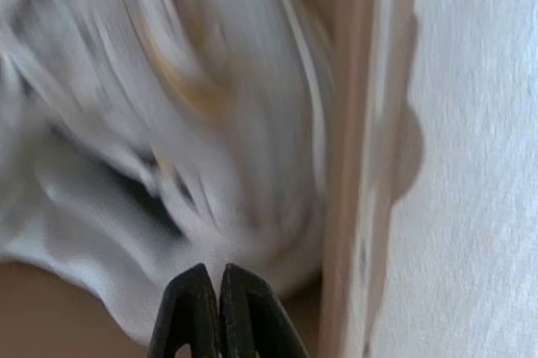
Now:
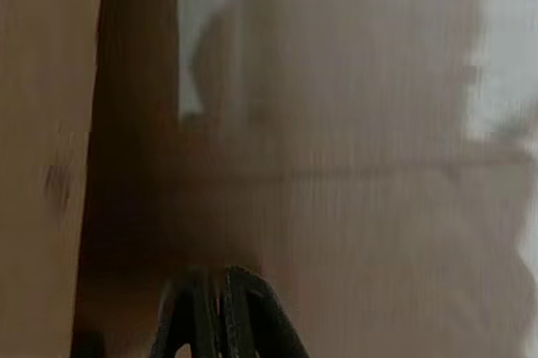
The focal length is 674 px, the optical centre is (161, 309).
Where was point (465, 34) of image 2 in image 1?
out of view
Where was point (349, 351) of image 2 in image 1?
out of view
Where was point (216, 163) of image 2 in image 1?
out of view
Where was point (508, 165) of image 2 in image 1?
out of view
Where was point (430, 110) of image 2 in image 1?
out of view
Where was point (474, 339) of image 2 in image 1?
out of view
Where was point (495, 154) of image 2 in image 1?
out of view
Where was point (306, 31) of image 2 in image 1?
out of view
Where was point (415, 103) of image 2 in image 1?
out of view
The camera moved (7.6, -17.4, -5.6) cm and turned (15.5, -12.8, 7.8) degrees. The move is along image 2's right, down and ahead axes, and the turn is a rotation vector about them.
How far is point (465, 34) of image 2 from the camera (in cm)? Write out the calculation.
Same point in image 1: out of view, so can't triangulate
Depth ≈ 20.2 cm
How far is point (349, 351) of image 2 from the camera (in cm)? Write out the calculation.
Same point in image 1: out of view, so can't triangulate
Depth ≈ 24.8 cm
